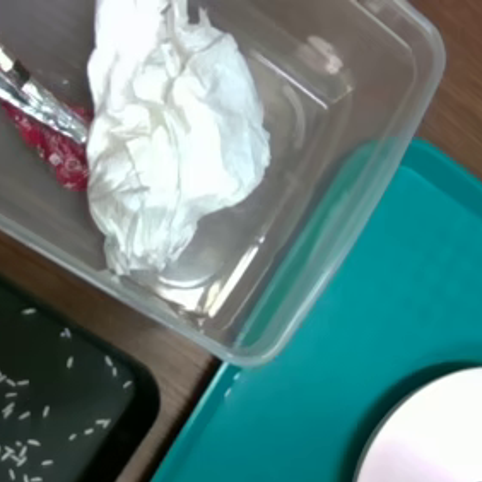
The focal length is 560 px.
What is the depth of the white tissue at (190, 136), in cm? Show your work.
Actual span ≈ 10.0 cm
Opposite edges: (89, 136), (267, 136)
Span in pixels = 267 − 89 = 178 px
Distance from the camera = focal length × actual span ÷ span in pixels = 560 × 10.0 ÷ 178 = 31.5 cm
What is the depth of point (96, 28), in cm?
28.3
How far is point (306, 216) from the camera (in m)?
0.35
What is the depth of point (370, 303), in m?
0.37
